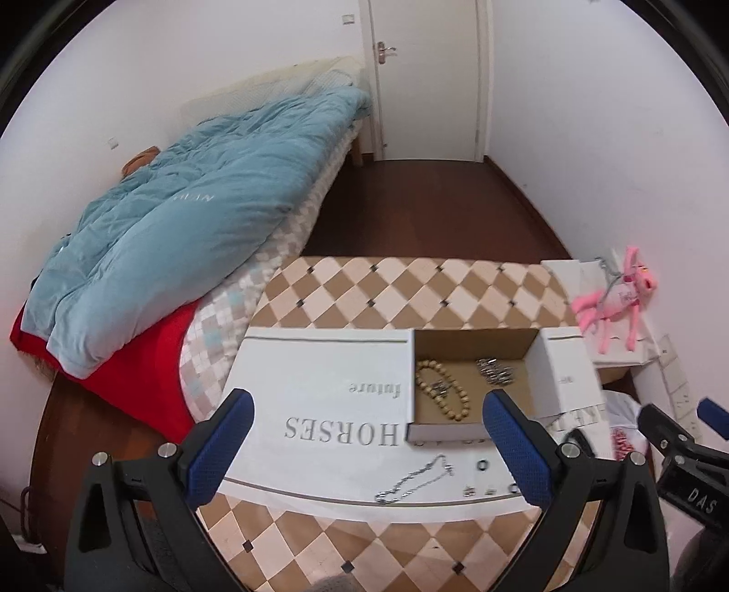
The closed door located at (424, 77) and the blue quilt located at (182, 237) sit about 82.3in from each other.
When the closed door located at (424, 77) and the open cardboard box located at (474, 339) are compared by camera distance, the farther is the closed door.
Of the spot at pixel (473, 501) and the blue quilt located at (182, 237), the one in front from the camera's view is the spot at pixel (473, 501).
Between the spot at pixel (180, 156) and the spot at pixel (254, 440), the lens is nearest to the spot at pixel (254, 440).
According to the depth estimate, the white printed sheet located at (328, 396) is 14.0in from the camera.
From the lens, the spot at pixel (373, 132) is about 75.2in away.
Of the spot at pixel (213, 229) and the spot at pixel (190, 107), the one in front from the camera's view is the spot at pixel (213, 229).
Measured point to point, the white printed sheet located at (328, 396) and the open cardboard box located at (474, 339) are 8.0in apart.
